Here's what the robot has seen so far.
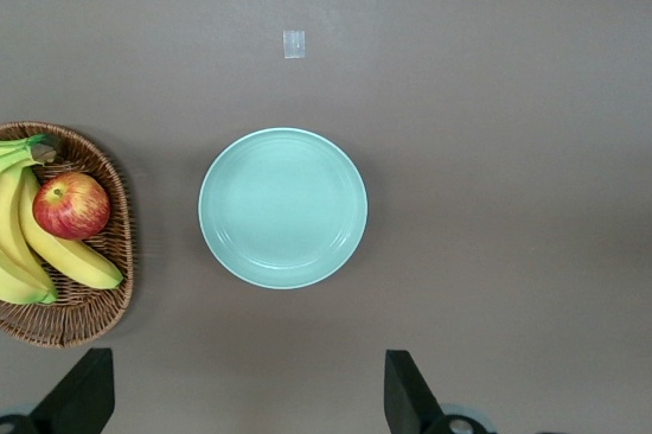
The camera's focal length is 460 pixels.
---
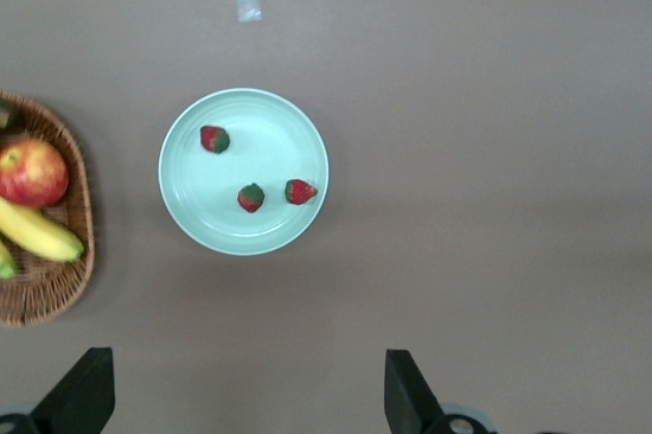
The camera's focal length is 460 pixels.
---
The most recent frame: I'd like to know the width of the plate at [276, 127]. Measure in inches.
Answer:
7.8
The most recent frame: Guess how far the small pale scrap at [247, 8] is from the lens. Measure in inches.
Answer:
20.8
